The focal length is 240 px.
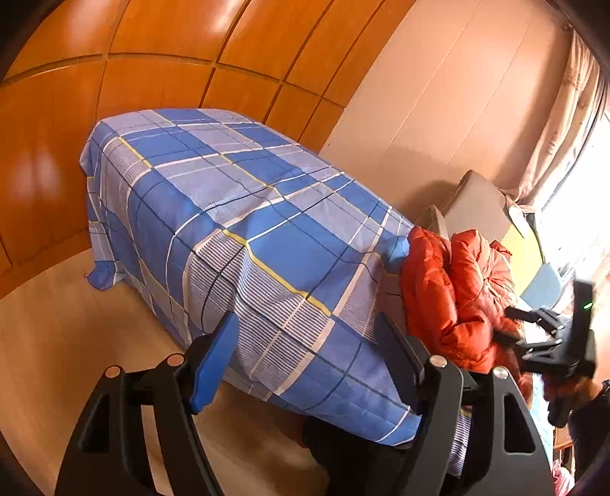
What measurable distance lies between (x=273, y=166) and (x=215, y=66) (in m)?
0.54

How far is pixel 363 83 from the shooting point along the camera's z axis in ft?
4.61

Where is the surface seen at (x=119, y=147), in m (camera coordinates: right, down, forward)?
(-0.351, -0.206, 0.309)

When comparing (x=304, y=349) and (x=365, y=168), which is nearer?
(x=304, y=349)

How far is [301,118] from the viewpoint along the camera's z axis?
1.24 meters

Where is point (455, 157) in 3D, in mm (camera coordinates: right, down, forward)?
(1040, -681, 1280)

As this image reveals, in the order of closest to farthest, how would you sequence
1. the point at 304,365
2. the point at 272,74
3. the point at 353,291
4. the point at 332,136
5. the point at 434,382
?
the point at 434,382 → the point at 304,365 → the point at 353,291 → the point at 272,74 → the point at 332,136

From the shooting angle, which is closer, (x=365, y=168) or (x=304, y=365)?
(x=304, y=365)

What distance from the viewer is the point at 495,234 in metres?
1.05

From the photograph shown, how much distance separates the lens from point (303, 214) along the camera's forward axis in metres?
0.39

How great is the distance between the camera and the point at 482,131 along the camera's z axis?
109.8 centimetres

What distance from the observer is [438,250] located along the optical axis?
336 mm

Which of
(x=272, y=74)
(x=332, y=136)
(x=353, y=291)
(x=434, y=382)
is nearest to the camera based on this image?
(x=434, y=382)

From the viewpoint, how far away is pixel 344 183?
60.8 cm

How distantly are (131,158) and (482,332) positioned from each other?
1.938 ft

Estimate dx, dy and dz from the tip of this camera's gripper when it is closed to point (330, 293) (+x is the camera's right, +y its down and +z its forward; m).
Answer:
(0.032, 0.011, 0.154)

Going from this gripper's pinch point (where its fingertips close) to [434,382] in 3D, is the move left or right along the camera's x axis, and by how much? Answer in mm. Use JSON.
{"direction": "right", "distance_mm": 48}

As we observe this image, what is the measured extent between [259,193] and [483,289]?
37.5 cm

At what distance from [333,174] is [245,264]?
1.483 feet

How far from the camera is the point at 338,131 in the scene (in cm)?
165.8

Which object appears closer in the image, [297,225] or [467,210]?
[297,225]

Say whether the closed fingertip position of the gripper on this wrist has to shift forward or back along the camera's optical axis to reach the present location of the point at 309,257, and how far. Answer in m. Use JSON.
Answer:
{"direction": "forward", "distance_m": 0.187}

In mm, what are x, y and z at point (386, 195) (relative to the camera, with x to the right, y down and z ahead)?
(607, -452, 1646)

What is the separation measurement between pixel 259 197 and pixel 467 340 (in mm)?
359

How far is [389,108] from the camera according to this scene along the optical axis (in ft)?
4.58

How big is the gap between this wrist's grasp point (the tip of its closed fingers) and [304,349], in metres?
0.12

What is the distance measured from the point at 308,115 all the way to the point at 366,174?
0.65 m
